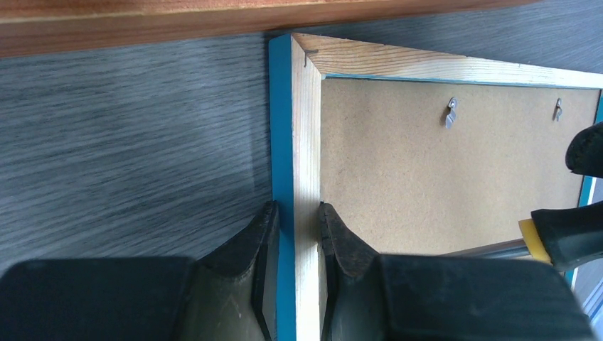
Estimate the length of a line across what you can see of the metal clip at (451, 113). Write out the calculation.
Real size: about 2.1 cm
Opposite edges: (449, 128), (454, 97)
Size in pixels = sqrt((454 - 449)^2 + (128 - 97)^2) = 31 px
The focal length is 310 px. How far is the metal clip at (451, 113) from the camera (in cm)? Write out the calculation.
Distance from the camera = focal length * real size / size in pixels = 310 * 2.1 / 31 = 21.0 cm
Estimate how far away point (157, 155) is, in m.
0.119
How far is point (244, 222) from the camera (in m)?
0.144
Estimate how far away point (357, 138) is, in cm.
16.2
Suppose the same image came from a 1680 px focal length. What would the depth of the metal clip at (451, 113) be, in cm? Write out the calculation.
Distance from the camera = focal length * real size / size in pixels = 1680 * 2.1 / 31 = 113.8 cm
